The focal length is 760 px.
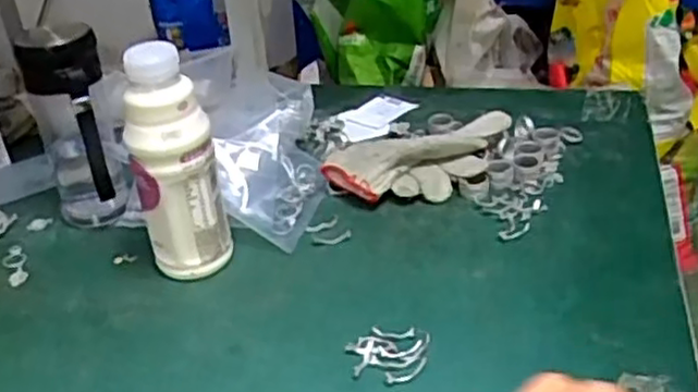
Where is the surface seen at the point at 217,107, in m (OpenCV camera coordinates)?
(-0.141, -0.095, 0.805)

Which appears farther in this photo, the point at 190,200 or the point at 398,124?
the point at 398,124

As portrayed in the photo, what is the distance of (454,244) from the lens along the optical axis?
2.138 ft

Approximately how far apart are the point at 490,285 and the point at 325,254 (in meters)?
0.149

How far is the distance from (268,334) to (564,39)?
4.430ft

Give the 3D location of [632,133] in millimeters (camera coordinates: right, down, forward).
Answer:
(298, -66, 797)

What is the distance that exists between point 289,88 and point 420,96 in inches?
6.59

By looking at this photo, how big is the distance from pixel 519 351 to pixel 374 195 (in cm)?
22.3

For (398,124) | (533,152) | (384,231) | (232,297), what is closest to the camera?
(232,297)

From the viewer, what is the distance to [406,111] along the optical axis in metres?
0.885

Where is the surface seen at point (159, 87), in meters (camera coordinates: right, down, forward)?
(-0.141, -0.081, 0.562)

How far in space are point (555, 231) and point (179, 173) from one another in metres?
0.323

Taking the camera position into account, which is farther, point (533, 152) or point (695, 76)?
point (695, 76)

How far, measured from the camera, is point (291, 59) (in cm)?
199.5

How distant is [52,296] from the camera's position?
24.89 inches

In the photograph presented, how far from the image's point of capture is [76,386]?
1.793 feet

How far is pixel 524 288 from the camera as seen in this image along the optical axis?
23.23 inches

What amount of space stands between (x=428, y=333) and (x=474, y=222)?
0.487 ft

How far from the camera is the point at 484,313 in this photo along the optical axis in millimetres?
573

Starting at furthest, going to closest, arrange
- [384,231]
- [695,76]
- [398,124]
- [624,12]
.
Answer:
1. [695,76]
2. [624,12]
3. [398,124]
4. [384,231]

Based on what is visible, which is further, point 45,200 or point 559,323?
point 45,200

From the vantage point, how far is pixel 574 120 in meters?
0.819

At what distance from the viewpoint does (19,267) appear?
2.184 ft
